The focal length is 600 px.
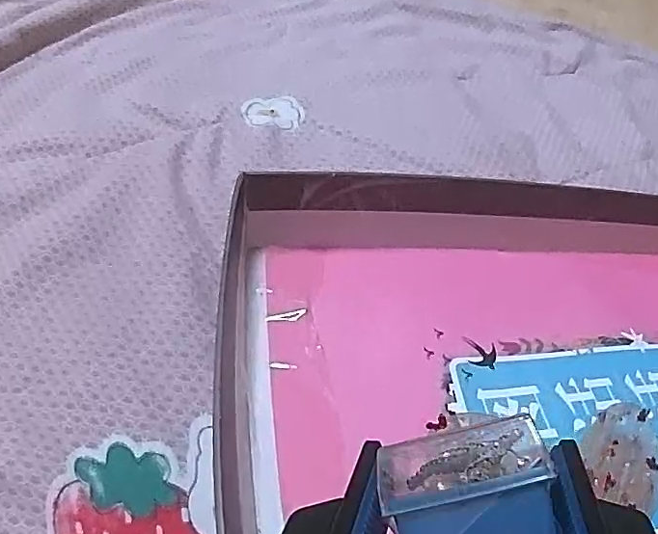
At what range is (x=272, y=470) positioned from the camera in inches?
7.30

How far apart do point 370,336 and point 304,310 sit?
0.03m

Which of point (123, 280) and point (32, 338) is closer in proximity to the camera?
point (32, 338)

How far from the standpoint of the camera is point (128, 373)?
200 millimetres

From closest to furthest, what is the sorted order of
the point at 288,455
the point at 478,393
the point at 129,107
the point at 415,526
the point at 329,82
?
1. the point at 415,526
2. the point at 288,455
3. the point at 478,393
4. the point at 129,107
5. the point at 329,82

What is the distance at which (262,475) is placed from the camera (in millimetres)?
184

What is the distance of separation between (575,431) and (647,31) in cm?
59.7

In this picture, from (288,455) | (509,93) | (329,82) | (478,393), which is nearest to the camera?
(288,455)

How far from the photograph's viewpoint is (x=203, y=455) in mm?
185

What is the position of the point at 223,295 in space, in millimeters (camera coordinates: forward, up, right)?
(189, -9, -34)

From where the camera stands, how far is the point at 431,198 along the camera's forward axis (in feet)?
0.83

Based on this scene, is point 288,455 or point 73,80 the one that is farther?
point 73,80

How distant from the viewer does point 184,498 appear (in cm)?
17.4

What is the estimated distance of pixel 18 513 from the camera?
0.518ft

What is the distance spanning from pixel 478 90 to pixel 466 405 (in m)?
0.24

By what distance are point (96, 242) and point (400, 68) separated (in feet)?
0.76

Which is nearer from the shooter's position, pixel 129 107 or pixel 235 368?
pixel 235 368

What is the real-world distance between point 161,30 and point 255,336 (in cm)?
26.1

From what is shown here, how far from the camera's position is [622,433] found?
0.18 metres

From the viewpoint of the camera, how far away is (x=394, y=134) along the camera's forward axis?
31.8cm

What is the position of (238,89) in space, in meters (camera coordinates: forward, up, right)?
(0.331, 0.102, -0.055)

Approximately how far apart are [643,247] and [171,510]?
0.26 meters

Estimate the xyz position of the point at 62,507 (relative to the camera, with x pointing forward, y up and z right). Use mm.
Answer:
(161, -70, -87)
